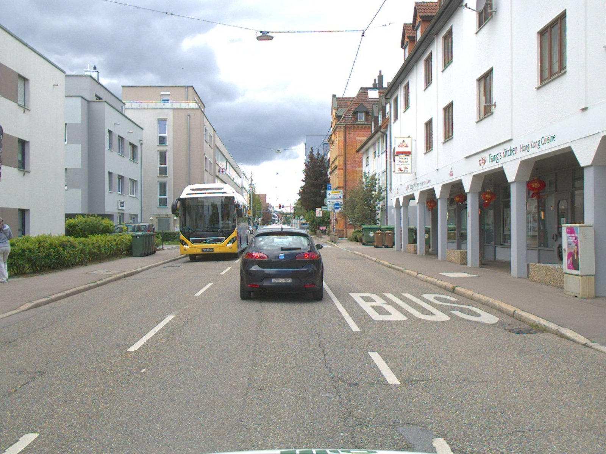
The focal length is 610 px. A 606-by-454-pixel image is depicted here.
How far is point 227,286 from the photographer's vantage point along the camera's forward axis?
1545 cm

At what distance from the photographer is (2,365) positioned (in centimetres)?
713

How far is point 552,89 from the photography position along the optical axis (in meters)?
14.4

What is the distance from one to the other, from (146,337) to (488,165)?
1342 centimetres

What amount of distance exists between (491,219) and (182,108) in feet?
123

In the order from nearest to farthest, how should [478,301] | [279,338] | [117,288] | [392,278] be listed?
1. [279,338]
2. [478,301]
3. [117,288]
4. [392,278]

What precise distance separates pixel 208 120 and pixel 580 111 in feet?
173

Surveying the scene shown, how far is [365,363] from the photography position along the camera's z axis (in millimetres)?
7048

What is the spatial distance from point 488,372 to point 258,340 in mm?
3028

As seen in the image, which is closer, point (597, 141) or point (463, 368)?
point (463, 368)

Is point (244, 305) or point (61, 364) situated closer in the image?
point (61, 364)

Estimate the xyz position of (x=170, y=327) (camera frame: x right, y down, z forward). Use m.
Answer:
(-2.02, 1.46, 9.31)

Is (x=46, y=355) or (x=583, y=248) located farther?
(x=583, y=248)

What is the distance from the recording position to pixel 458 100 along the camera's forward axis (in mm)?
22537

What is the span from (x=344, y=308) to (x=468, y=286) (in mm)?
4528

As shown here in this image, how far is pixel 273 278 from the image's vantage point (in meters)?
11.8

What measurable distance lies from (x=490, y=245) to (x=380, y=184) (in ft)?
69.8

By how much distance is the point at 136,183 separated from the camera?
50.5 metres

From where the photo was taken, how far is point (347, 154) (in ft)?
215

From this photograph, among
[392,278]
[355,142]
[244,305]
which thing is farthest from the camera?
[355,142]

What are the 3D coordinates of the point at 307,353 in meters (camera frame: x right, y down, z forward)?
(0.05, 1.45, 7.37)

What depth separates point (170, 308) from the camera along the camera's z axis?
1154 cm

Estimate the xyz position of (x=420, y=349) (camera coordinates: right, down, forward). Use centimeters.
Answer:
(149, 148, 777)
